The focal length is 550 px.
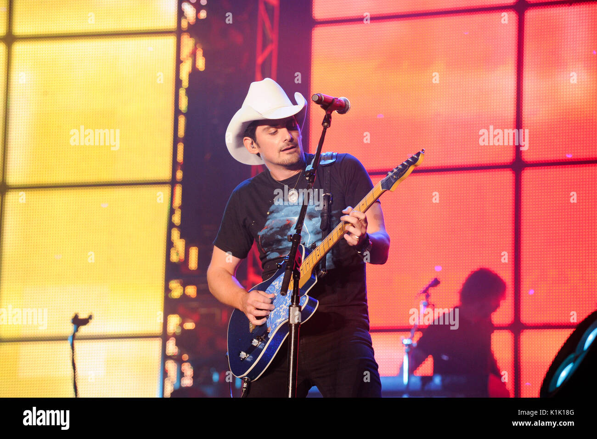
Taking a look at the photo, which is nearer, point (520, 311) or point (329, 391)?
point (329, 391)

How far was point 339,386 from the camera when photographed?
226 cm

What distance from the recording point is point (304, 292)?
2.30 meters

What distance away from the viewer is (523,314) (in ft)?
9.85

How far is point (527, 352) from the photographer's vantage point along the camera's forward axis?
9.82 ft

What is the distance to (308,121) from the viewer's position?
10.8 feet

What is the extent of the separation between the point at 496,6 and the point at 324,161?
146 centimetres

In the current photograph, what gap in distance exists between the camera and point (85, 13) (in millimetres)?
3525

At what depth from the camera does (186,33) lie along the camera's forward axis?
3.40 m

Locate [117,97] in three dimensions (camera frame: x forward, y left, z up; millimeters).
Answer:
(3402, 1112, 749)

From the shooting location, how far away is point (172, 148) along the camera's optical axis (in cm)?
337

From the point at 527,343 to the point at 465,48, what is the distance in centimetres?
167

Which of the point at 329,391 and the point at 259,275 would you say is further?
the point at 259,275

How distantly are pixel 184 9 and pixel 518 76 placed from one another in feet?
6.63

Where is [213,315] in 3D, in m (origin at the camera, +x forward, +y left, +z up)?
(3.19, 0.49, -0.55)

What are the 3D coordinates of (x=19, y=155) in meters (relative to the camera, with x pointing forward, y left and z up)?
(3.50, 1.76, 0.40)

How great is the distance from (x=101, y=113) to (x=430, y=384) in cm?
251

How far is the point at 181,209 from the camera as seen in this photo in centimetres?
330

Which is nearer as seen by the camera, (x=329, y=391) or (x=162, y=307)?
(x=329, y=391)

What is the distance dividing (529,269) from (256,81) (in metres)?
1.85

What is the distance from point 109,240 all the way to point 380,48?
197cm
